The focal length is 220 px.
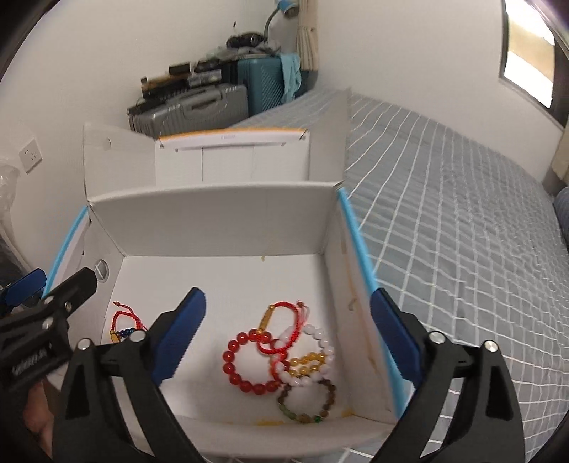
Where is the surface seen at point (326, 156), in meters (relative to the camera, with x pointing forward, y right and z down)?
(0.301, 0.052, -0.108)

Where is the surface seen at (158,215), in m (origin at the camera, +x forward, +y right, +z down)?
(0.232, -0.161, -0.020)

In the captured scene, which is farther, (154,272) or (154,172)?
(154,172)

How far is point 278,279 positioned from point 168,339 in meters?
0.215

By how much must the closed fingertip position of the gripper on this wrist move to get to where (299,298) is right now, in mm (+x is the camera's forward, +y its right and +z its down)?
(132, 10, 45)

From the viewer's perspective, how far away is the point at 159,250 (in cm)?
27.9

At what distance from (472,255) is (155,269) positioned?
561 millimetres

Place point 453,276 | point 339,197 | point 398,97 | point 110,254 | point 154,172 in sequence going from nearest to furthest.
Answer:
point 339,197
point 110,254
point 453,276
point 154,172
point 398,97

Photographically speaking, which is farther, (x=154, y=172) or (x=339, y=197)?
(x=154, y=172)

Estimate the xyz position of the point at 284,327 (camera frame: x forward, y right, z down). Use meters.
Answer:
(0.235, -0.007, 0.109)

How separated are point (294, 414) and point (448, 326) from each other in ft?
0.751

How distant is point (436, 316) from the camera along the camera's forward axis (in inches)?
9.31

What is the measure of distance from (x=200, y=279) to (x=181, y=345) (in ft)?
0.687

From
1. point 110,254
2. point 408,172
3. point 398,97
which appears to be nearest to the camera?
point 110,254

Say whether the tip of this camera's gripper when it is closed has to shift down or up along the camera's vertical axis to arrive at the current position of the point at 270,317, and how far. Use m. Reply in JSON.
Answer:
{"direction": "down", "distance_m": 0.061}

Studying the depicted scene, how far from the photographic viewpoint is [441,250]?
327 millimetres

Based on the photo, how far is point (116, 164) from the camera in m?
0.262

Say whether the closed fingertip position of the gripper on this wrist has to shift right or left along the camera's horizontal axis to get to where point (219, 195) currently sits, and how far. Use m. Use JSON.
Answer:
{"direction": "left", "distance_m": 0.076}

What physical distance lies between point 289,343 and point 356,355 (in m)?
0.070

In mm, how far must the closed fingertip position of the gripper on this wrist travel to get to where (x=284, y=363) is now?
121

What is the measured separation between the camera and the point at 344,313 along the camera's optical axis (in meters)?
0.212

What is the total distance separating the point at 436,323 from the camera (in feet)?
0.750

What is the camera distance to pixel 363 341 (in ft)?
0.511

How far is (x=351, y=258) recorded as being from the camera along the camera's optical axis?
0.187 meters

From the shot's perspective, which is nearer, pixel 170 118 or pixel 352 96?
pixel 170 118

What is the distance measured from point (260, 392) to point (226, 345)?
6.6 centimetres

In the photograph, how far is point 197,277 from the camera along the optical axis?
0.273 m
